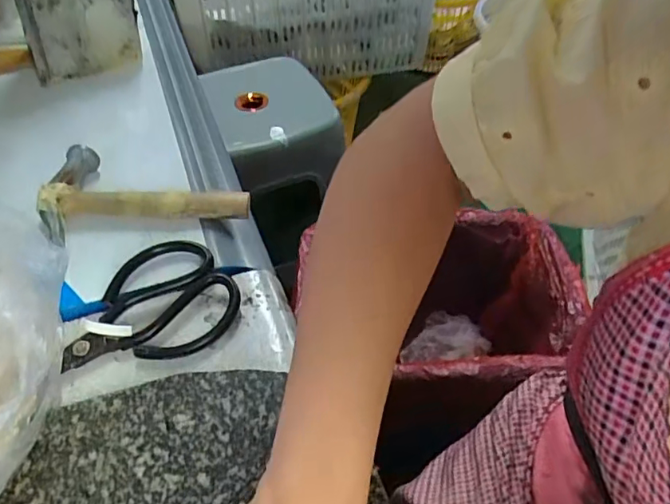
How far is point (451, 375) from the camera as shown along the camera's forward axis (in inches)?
28.23

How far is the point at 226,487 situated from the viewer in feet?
1.001

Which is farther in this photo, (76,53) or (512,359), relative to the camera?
(512,359)

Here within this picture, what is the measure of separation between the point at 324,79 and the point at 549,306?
2.734ft

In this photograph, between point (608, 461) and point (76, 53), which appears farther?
point (76, 53)

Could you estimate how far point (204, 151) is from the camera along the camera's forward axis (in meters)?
0.545

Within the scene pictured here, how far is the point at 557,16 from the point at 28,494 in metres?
0.370

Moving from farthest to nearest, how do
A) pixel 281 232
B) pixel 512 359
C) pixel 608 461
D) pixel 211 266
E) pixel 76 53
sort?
1. pixel 281 232
2. pixel 512 359
3. pixel 76 53
4. pixel 211 266
5. pixel 608 461

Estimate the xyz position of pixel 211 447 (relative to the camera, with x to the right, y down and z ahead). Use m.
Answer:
(-0.075, 0.118, 0.321)

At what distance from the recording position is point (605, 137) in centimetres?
24.2

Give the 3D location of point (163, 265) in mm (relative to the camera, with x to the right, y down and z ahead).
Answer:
(-139, 11, 430)

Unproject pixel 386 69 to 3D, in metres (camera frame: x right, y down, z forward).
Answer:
(0.143, -0.512, 1.535)

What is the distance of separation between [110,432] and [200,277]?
0.132 metres

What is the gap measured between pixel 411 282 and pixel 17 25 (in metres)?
0.622

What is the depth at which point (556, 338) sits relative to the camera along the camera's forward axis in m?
0.800

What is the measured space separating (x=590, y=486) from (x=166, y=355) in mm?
296

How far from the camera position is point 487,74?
260mm

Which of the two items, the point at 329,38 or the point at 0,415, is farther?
the point at 329,38

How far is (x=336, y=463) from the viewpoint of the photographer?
0.249 m

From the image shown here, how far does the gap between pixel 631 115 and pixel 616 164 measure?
23mm

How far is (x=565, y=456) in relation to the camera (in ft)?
1.247

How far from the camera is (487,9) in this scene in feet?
5.985

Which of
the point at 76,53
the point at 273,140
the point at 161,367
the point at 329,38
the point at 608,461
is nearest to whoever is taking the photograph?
the point at 608,461
